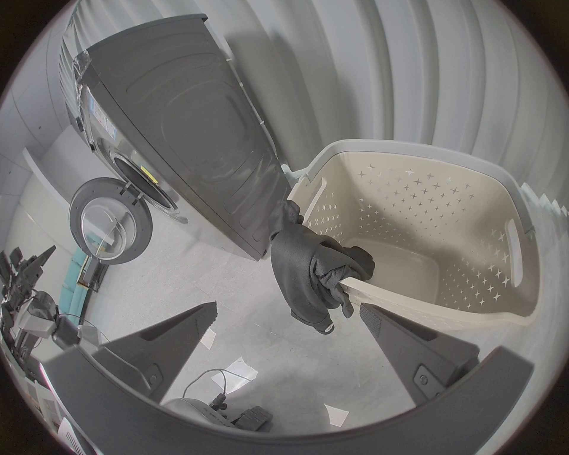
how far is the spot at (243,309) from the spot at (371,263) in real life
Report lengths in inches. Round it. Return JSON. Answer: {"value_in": 19}
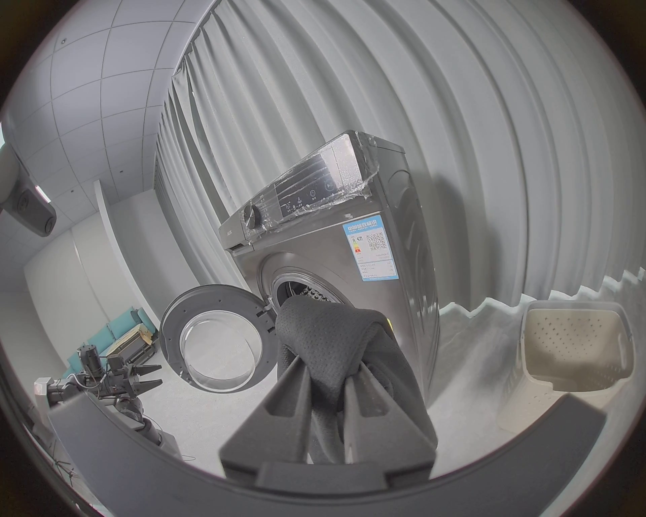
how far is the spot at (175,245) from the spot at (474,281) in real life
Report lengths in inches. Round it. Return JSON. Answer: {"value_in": 200}
